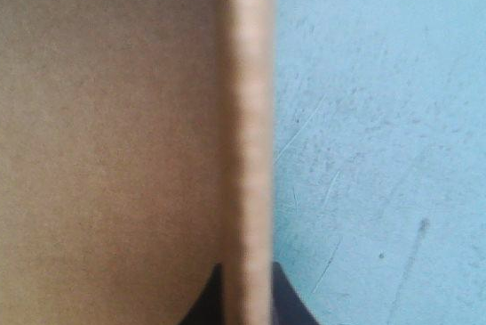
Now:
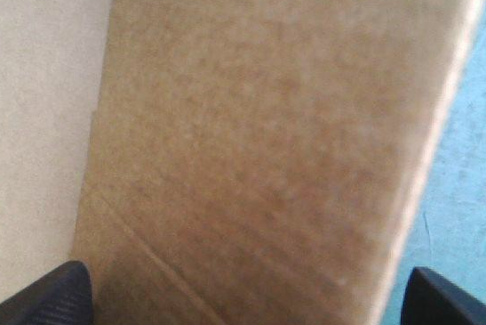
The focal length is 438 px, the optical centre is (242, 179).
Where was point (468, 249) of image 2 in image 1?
[315, 209]
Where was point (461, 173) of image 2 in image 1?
[311, 168]
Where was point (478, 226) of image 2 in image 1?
[320, 197]
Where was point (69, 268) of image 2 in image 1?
on the gripper
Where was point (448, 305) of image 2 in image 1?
on the gripper
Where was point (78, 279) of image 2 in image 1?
on the gripper
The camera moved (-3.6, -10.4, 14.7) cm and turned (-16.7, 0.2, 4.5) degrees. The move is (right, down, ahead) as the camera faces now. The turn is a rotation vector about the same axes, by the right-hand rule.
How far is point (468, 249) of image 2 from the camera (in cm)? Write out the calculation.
In image 1: (315, 209)
Lens distortion: small
Corrected for the turn = (315, 209) rotated by (16.7, -0.2, -4.5) degrees = (312, 74)
Parallax in y = 74 - 249 = -175 px
Pixels from centre = 74 - 179 = -105 px
Depth = (focal length * move down - pixels from centre * move ahead) / parallax = (438 * (-10.4) - (-105) * 14.7) / (-175) = (-4555.2 - (-1543.5)) / (-175) = -3011.7 / (-175) = 17.2 cm
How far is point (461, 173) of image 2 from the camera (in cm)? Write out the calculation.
In image 1: (311, 168)
Lens distortion: small
Corrected for the turn = (311, 168) rotated by (16.7, -0.2, -4.5) degrees = (307, 30)
Parallax in x = 307 - 461 = -154 px
Pixels from centre = 307 - 242 = 65 px
Depth = (focal length * move right - pixels from centre * move ahead) / parallax = (438 * (-3.6) - 65 * 14.7) / (-154) = (-1576.8 - 955.5) / (-154) = -2532.3 / (-154) = 16.4 cm
